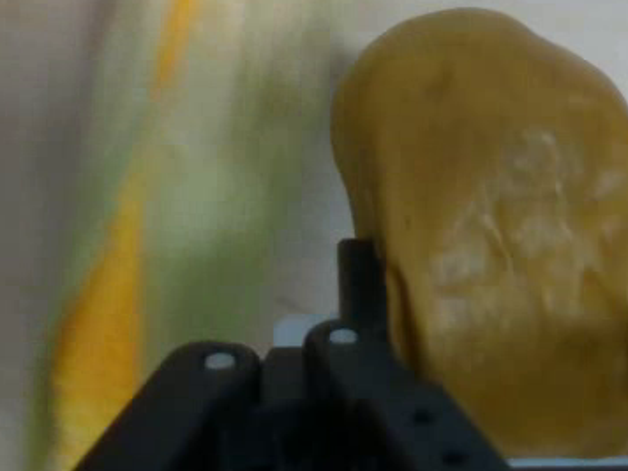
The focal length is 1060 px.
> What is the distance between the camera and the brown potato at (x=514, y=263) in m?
0.161 metres
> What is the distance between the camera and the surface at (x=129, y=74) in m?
0.232 metres
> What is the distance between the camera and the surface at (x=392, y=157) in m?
0.172 metres
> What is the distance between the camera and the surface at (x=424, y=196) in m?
0.165 metres
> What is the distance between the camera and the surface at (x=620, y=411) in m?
0.164 metres
